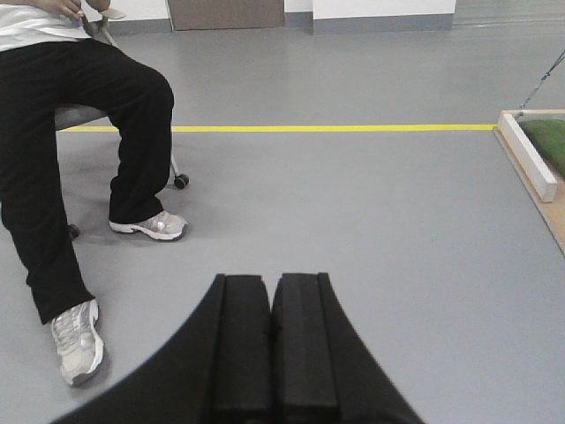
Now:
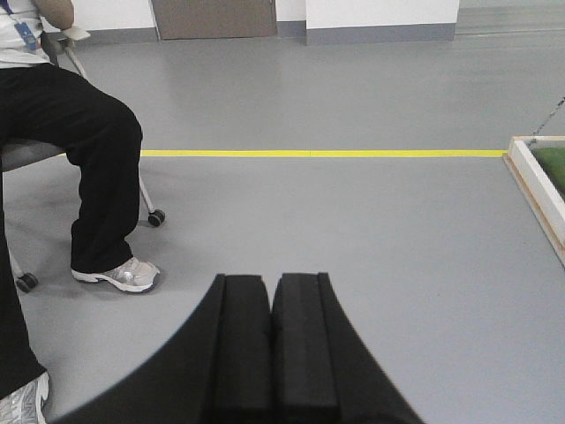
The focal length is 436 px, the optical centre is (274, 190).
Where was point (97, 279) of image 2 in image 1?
[132, 230]
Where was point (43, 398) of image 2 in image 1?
[95, 318]
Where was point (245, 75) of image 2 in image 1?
[256, 62]
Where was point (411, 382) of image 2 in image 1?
[407, 304]
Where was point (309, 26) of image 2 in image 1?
[315, 17]
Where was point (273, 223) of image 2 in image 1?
[285, 185]
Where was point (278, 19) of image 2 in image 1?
[286, 11]
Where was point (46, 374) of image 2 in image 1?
[95, 301]
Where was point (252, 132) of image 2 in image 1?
[264, 111]
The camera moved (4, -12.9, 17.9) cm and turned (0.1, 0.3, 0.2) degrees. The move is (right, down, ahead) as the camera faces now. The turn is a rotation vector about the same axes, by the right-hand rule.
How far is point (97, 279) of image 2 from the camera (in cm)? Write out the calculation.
Match in image 1: (132, 230)
Lens distortion: small
Corrected for the turn = (132, 230) rotated by (-0.1, -0.3, -0.2) degrees = (130, 231)
Disparity in y = 231 - 279 = -48 px
Pixels from centre = 231 - 190 = 41 px
Depth = (focal length * move down - pixels from centre * move ahead) / disparity = (436 * (-12.9) - 41 * 17.9) / (-48) = (-5624.4 - 733.9) / (-48) = -6358.3 / (-48) = 132.5 cm
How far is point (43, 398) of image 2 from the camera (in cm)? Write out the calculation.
Match in image 1: (95, 318)
Lens distortion: small
Corrected for the turn = (95, 318) rotated by (-0.1, -0.3, -0.2) degrees = (93, 320)
Disparity in y = 320 - 398 = -78 px
Pixels from centre = 320 - 190 = 130 px
Depth = (focal length * move down - pixels from centre * move ahead) / disparity = (436 * (-12.9) - 130 * 17.9) / (-78) = (-5624.4 - 2327) / (-78) = -7951.4 / (-78) = 101.9 cm
